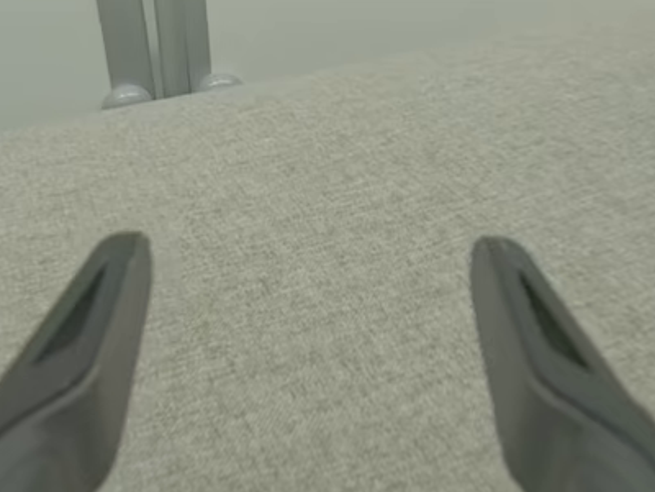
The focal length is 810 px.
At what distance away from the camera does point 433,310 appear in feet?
0.58

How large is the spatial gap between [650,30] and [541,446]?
0.31 m

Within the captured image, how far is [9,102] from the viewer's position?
1.825 ft

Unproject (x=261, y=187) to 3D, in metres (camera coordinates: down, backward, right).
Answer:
(-0.017, -0.223, -0.018)

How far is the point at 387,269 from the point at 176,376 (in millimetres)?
57

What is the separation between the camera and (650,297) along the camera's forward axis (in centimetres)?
18.1

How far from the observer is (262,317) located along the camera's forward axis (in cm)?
17.5

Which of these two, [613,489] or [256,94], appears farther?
[256,94]

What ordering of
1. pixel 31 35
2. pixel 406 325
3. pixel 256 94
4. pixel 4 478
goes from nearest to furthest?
pixel 4 478, pixel 406 325, pixel 256 94, pixel 31 35

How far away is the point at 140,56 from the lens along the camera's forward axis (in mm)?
578

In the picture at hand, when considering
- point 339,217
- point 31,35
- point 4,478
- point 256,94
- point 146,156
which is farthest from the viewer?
point 31,35

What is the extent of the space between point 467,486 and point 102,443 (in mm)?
78

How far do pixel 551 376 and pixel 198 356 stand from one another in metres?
0.10

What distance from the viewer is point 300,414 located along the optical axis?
0.15 m

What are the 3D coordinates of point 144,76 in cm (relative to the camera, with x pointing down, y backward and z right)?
(-12.8, -58.9, -13.6)

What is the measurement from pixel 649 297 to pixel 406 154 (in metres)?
0.08

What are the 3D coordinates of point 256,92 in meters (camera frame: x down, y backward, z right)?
(-0.056, -0.288, -0.025)

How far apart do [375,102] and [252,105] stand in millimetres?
43

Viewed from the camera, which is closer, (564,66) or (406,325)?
(406,325)

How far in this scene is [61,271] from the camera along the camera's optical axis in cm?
19.1

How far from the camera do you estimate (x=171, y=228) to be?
205mm

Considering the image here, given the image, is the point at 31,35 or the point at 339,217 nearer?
the point at 339,217

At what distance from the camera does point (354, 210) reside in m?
0.21
